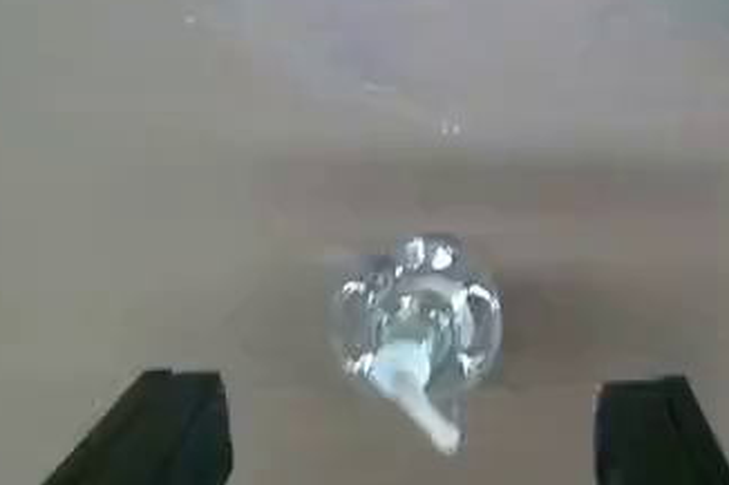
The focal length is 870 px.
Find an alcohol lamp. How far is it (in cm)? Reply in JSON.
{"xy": [414, 302], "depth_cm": 41.2}
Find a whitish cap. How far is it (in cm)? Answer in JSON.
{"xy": [414, 385], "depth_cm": 33.2}
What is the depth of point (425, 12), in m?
0.421
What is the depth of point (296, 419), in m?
0.439
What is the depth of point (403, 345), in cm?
34.8
